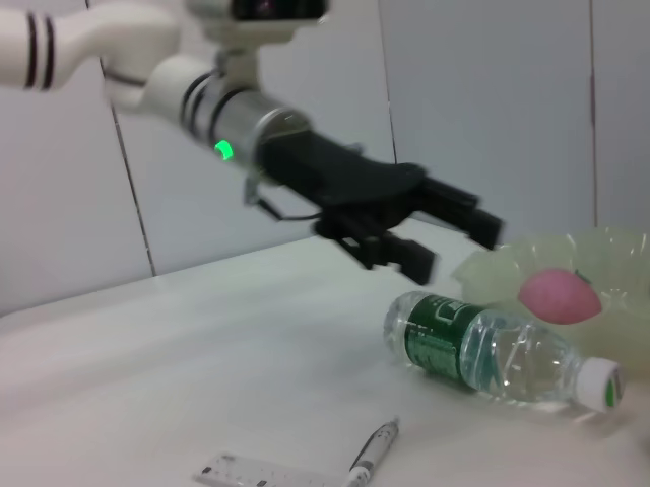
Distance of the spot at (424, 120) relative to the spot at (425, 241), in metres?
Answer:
0.179 metres
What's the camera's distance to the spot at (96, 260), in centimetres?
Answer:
83.8 centimetres.
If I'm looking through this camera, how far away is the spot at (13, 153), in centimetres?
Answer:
It's about 76.9 centimetres away.
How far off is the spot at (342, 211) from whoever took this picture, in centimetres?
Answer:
The spot at (342, 211) sits about 38.2 centimetres away.
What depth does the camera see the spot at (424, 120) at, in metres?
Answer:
The depth is 0.886 metres.
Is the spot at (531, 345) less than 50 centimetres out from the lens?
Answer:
Yep
